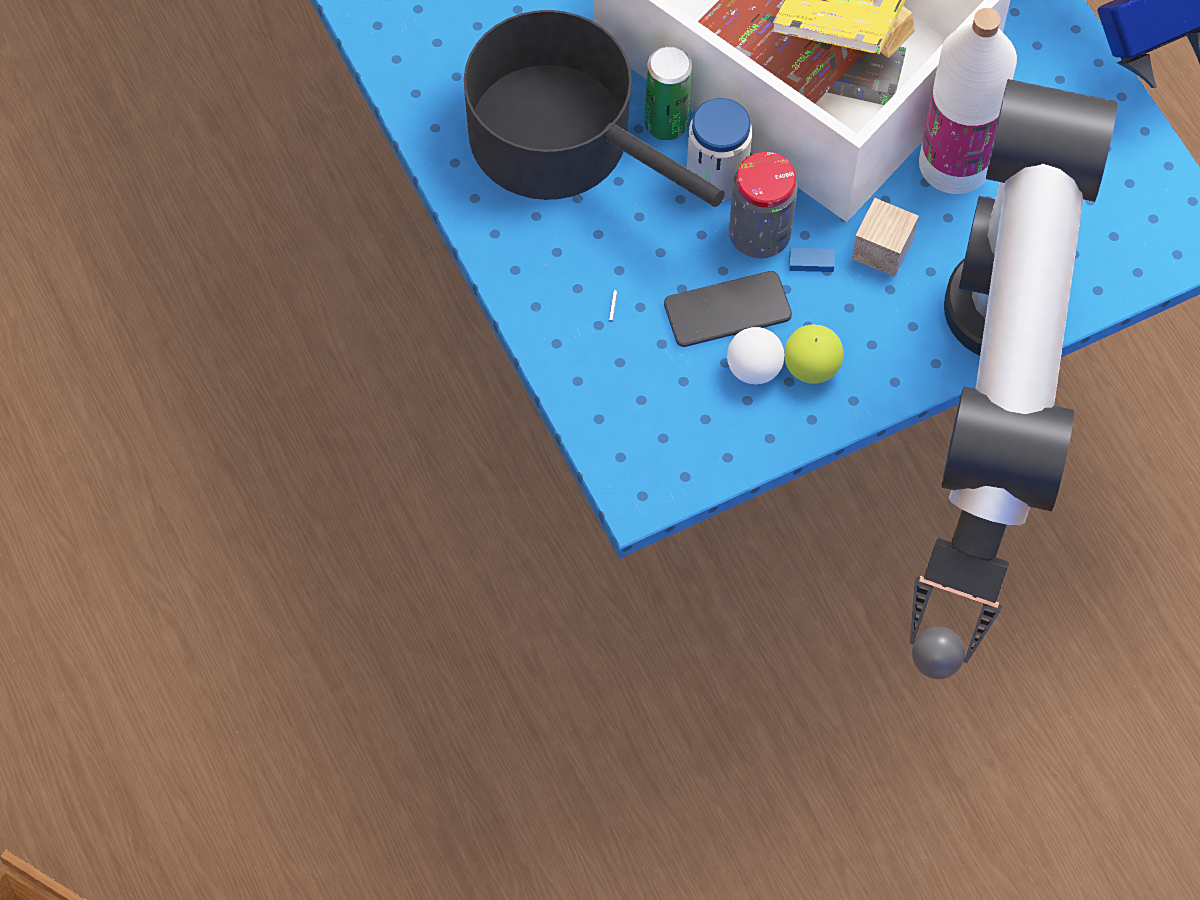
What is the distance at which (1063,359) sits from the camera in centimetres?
439.6

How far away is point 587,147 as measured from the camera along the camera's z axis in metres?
3.674

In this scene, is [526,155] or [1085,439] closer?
[526,155]

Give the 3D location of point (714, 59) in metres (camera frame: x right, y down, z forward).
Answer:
(0.135, -0.462, 3.686)

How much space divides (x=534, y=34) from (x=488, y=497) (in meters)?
0.765

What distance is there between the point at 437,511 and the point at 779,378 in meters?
0.773

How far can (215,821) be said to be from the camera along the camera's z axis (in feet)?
13.372

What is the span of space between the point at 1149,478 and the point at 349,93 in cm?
128.8

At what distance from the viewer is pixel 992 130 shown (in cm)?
366.3

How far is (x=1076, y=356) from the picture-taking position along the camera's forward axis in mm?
4399

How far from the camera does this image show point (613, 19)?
3.786m

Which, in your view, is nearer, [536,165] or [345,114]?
[536,165]

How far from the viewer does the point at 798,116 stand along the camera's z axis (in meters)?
3.648

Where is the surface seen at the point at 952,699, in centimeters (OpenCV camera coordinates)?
(47.1, 33.4, 416.6)

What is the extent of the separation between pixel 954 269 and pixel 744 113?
0.310 m

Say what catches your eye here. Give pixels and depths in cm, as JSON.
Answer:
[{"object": "jar", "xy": [719, 142], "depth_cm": 365.5}, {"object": "ball", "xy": [938, 652], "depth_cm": 331.2}]

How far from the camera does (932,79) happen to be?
3675mm

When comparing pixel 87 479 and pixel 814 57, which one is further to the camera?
pixel 87 479
